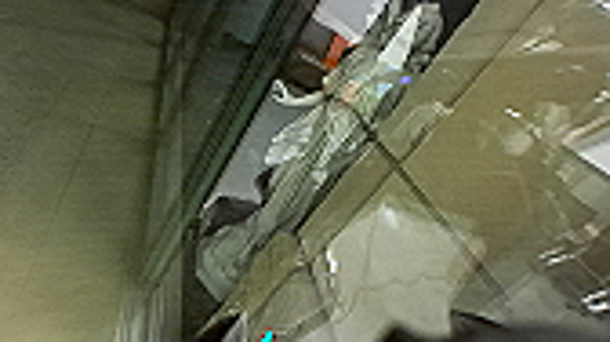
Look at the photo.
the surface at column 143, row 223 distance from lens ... 1.34 metres.
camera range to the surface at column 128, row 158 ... 1.50 metres.
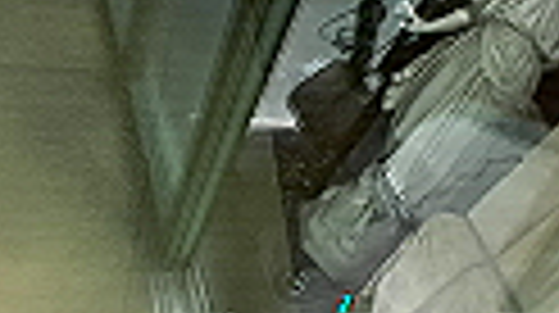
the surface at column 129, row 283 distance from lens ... 1.31 metres.
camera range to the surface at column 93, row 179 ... 1.42 metres.
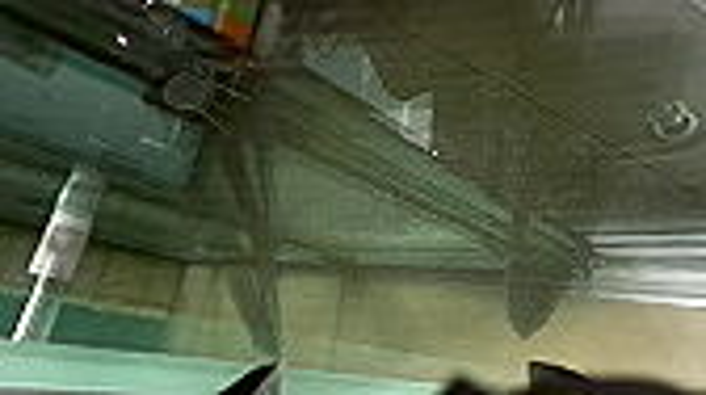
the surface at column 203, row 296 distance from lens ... 0.33 metres.
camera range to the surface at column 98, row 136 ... 0.33 metres.
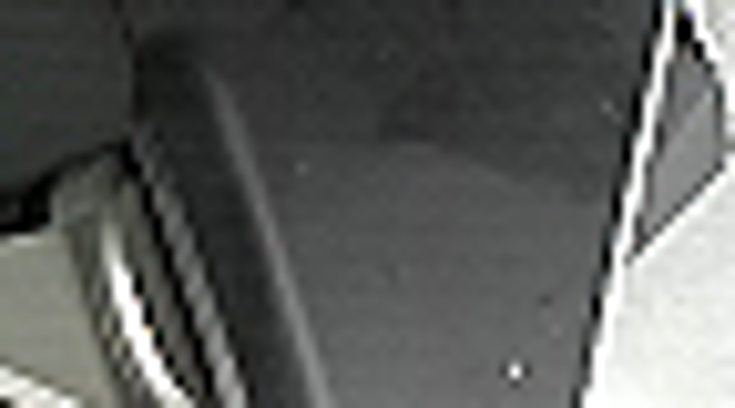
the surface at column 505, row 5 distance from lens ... 0.41 metres.
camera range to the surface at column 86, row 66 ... 0.45 metres.
